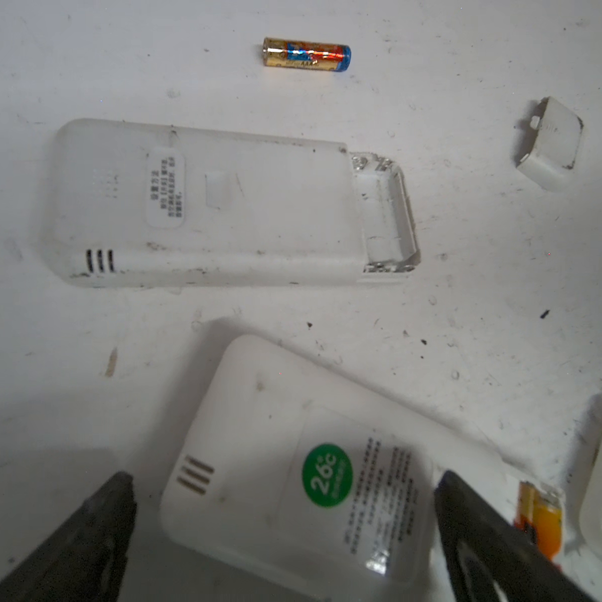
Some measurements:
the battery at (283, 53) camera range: 6.1 inches.
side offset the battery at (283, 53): Right: 0.1 inches.
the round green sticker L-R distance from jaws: Right: 0.5 inches.
